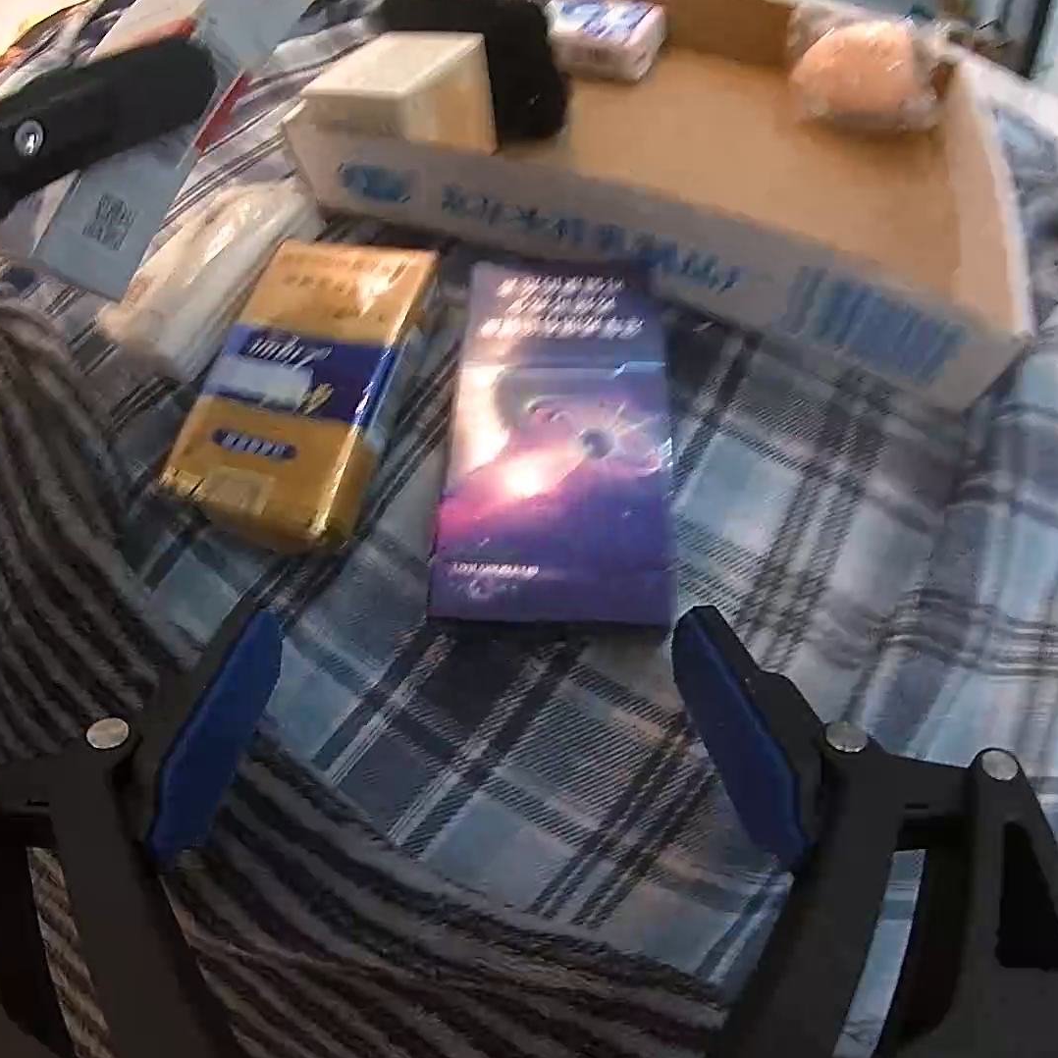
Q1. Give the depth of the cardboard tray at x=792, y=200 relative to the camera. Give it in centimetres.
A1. 18 centimetres

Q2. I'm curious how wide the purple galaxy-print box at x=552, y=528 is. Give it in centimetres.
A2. 5 centimetres

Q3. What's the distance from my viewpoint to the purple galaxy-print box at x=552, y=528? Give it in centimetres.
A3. 13 centimetres

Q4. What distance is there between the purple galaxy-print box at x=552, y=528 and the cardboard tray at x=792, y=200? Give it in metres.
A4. 0.15 metres

